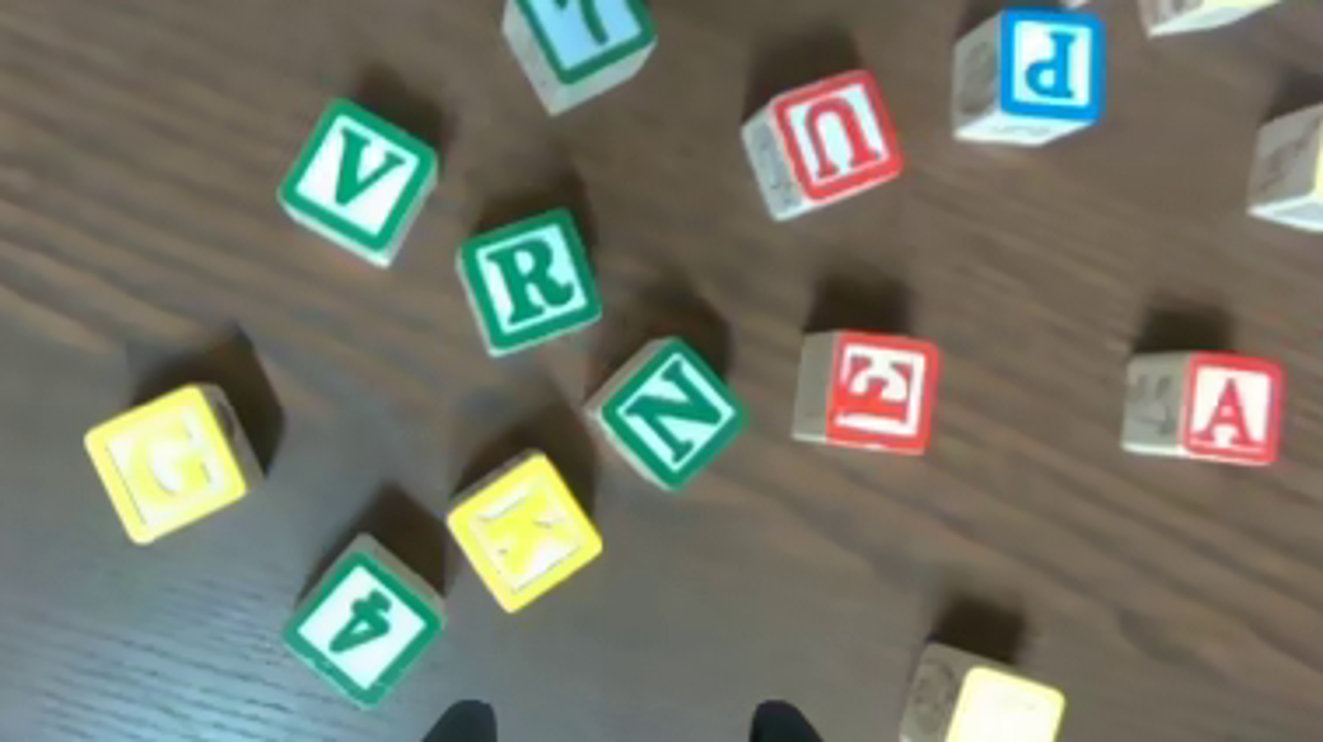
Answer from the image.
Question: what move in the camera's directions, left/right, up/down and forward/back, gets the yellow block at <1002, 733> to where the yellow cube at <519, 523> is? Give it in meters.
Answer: 0.129 m to the left / 0.060 m up / 0.017 m back

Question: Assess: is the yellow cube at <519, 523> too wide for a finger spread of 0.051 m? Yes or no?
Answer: no

